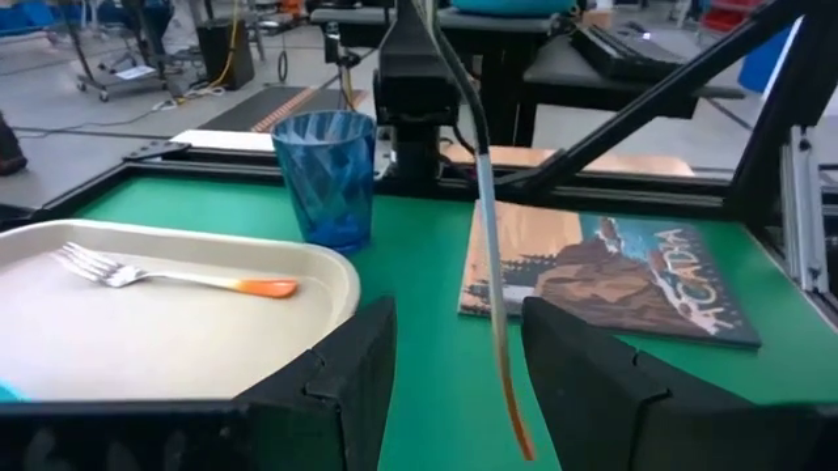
the cup at x=338, y=207 side relative to gripper (left/right) ... Left.
the fork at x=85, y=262 left-right relation to gripper ... Left.
the fork depth along approach from the gripper tips ... 0.25 meters.
